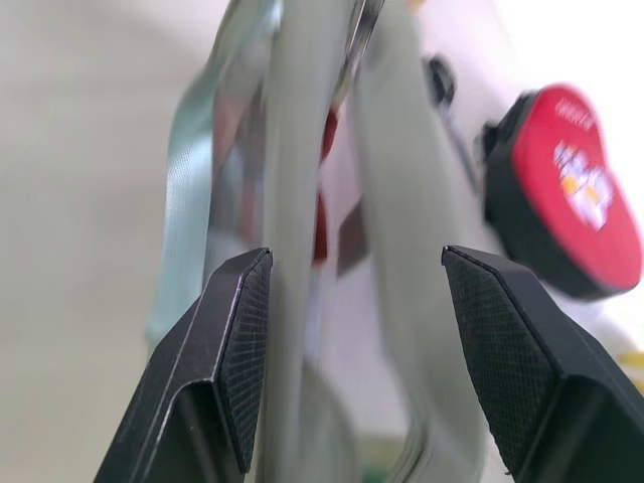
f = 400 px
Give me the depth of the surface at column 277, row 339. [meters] 0.095 m
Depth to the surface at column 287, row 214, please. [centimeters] 10.7 cm
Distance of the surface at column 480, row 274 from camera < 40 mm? No
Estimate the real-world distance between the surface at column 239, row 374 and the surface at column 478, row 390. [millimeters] 50 mm
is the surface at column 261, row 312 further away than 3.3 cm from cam Yes
